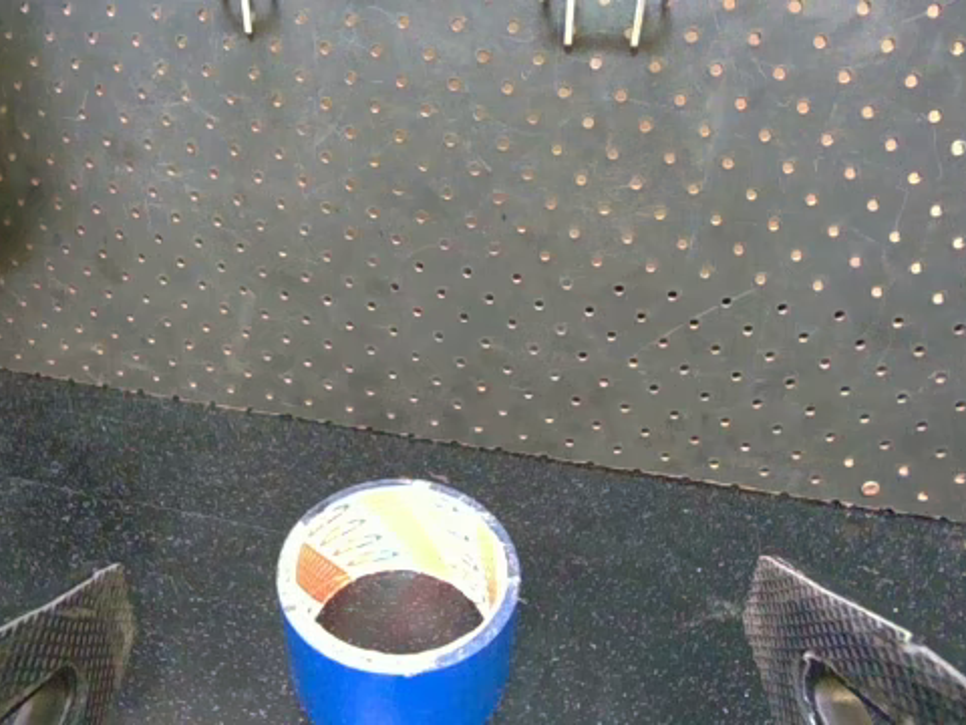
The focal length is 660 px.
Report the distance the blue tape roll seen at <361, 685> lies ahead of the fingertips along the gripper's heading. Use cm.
6.2 cm
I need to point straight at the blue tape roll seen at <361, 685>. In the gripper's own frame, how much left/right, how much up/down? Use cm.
left 2.7 cm and down 11.3 cm
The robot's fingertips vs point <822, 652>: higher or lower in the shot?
higher
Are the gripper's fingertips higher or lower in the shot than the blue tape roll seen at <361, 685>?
higher
